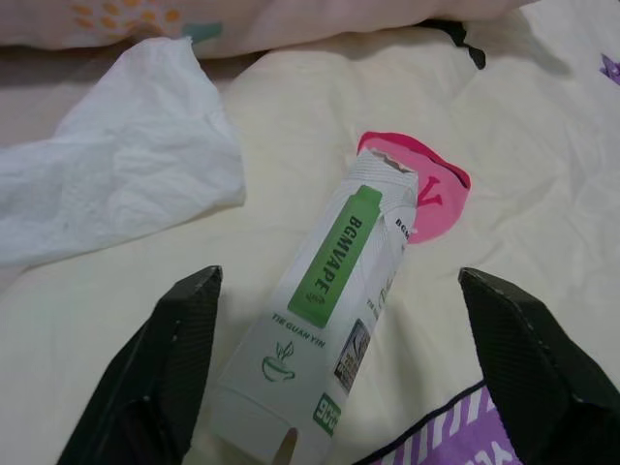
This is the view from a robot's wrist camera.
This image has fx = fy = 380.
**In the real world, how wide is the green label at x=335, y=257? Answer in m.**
Roughly 0.015 meters.

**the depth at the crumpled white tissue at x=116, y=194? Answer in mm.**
Roughly 149 millimeters.

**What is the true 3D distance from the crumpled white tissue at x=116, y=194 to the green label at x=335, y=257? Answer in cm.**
Roughly 9.1 centimeters.

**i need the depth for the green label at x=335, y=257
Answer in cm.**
Roughly 15.6 centimeters.

